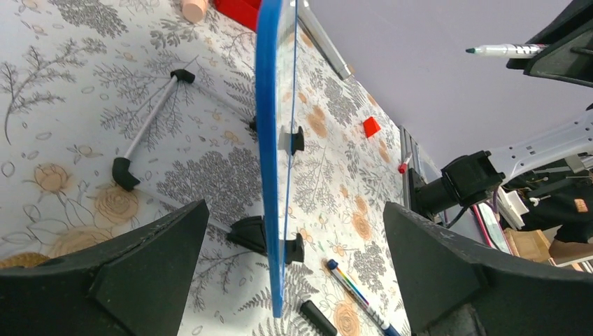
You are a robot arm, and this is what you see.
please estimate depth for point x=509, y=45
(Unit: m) 0.222 metres.
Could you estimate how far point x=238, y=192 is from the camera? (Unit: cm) 28.8 centimetres.
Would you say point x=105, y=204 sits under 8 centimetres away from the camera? No.
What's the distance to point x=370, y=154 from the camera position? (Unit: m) 0.587 metres.
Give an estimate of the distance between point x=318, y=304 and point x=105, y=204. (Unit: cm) 20.3 centimetres.
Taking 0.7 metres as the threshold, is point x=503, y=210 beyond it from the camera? Yes.
